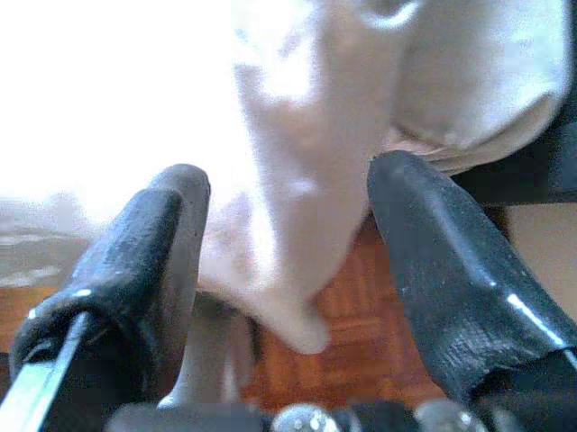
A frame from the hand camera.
Q: Depth-wise, pixel [515, 109] or pixel [415, 413]: which comes first? Tell me briefly.
A: It looks like pixel [415, 413] is nearer.
Q: How far off is pixel [416, 304] from whoever took this picture? Tell me briefly.
A: About 2.8 inches.
Q: the depth at pixel [432, 373]? Tell me briefly.
A: Around 2.7 inches.
Q: Could you tell me how far apart pixel [432, 373] and pixel [515, 109] really are? Tell me briefly.
A: They're about 9.8 inches apart.
Q: please estimate depth for pixel [150, 361]
Tell me briefly.
A: Maybe 2.3 inches.
Q: Find the distance between pixel [418, 178] and the camera. Tell me briefly.
A: Its depth is about 3.0 inches.
Q: Along the viewing direction, how far away is pixel [515, 274]? Tell me briefly.
A: Estimated at 2.2 inches.
